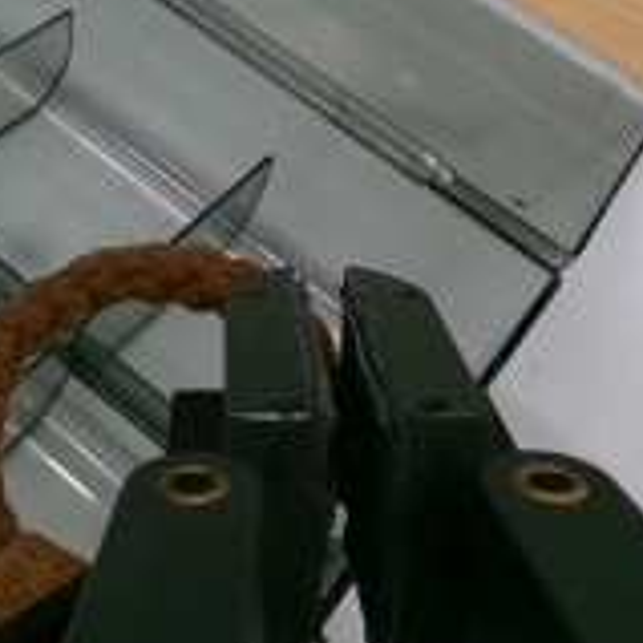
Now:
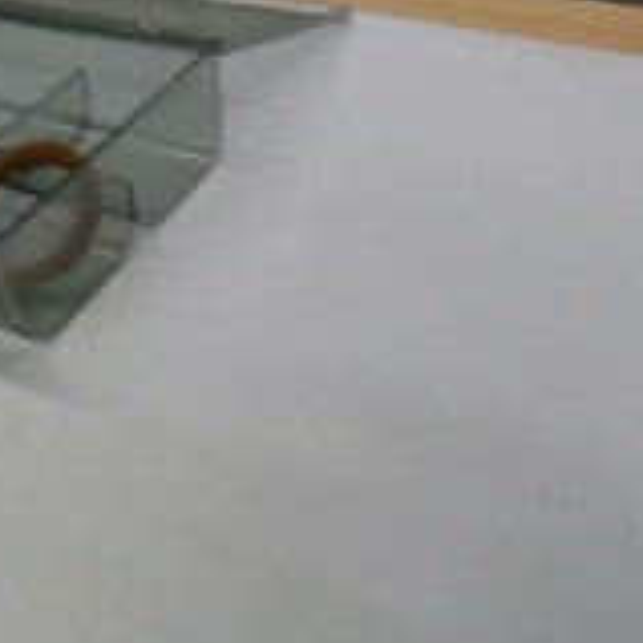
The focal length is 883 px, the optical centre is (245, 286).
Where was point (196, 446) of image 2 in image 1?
out of view
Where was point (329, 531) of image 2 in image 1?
out of view
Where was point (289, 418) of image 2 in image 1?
out of view
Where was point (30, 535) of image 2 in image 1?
out of view
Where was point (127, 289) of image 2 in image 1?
out of view
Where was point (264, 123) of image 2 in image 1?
hidden
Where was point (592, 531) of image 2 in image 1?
out of view
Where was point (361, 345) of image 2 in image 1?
out of view
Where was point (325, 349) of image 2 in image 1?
out of view
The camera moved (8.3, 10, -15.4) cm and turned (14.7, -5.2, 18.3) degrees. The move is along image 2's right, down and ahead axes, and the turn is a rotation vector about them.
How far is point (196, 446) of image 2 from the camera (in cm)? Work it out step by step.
Same point in image 1: out of view, so can't triangulate
Depth ≈ 22.9 cm
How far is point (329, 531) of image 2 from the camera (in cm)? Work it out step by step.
Same point in image 1: out of view, so can't triangulate
Depth ≈ 20.7 cm
